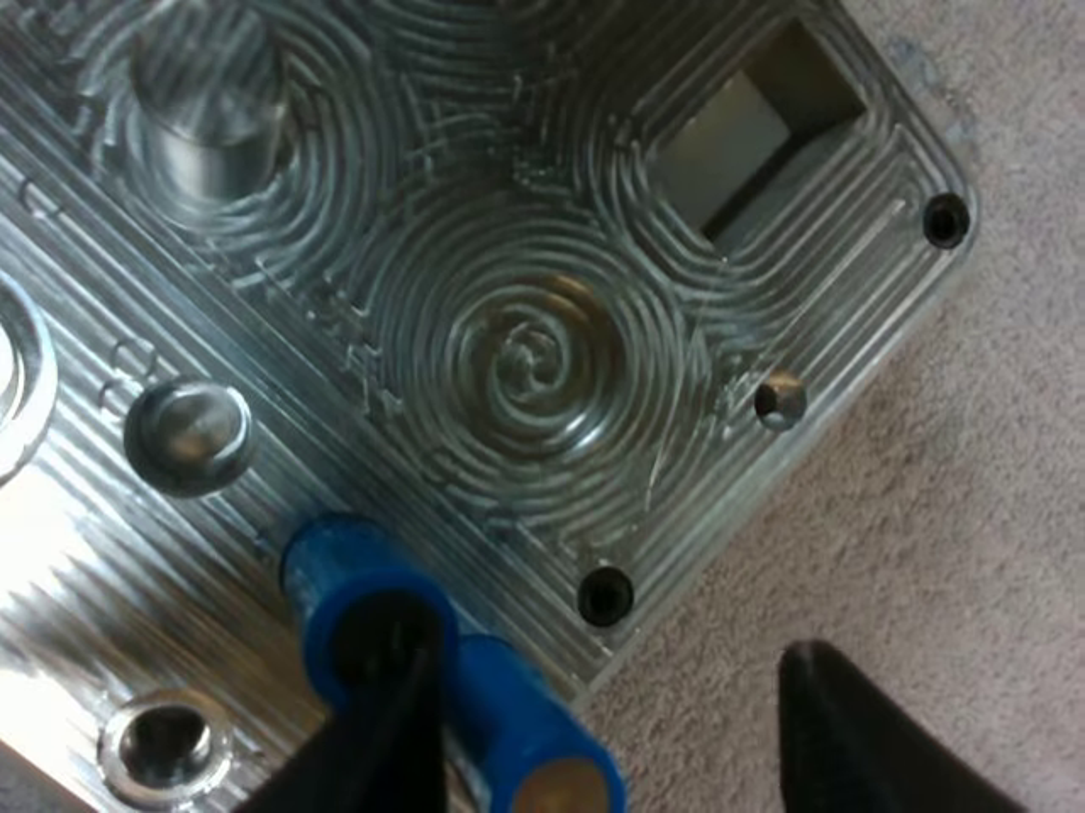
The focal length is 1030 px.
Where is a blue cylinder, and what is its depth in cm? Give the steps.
Position in the image: (536, 757)
Opposite edges: (471, 757), (570, 712)
Size in the image = sqrt((570 - 471)**2 + (757 - 712)**2) = 109 px
Real size ~ 1.4 cm
Depth = focal length * real size / size in the image = 1030 * 1.4 / 109 = 13.2 cm
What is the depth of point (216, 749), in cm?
15.9
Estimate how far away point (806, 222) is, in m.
0.18
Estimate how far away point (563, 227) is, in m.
0.17
